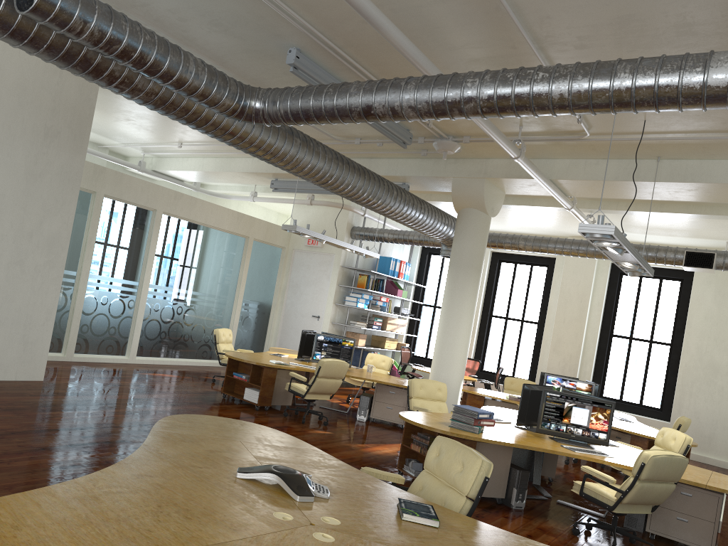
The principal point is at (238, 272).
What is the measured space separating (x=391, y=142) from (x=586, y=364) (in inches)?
339

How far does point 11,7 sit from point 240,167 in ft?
27.5

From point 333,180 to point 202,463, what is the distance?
17.6 feet

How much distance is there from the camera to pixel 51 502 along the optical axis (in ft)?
8.75

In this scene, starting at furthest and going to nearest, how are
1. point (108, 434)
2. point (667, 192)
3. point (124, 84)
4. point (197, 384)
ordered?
point (197, 384) > point (667, 192) > point (108, 434) > point (124, 84)

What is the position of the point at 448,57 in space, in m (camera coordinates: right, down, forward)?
(2.11, -2.16, 6.30)

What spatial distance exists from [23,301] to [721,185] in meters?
9.10

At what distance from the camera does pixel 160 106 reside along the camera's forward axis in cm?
597

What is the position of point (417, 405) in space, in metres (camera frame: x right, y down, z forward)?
(2.45, 1.81, 8.59)

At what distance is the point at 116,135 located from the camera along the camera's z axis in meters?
12.9

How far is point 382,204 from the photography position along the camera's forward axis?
933 centimetres

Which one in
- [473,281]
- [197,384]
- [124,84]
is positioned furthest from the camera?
[197,384]

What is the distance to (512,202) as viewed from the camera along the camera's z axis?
1195 centimetres

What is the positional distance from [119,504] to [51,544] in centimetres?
54

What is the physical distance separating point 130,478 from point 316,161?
5.42 metres

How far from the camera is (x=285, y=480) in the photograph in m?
3.39

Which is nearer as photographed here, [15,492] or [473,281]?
[15,492]

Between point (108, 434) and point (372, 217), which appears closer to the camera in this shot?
point (108, 434)

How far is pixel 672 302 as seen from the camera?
20.0 meters

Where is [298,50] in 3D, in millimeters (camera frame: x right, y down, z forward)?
(642, -2371, 6730)

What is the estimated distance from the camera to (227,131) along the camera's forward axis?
6.62 meters

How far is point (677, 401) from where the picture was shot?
13.4 metres

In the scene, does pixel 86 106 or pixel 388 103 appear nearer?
pixel 388 103
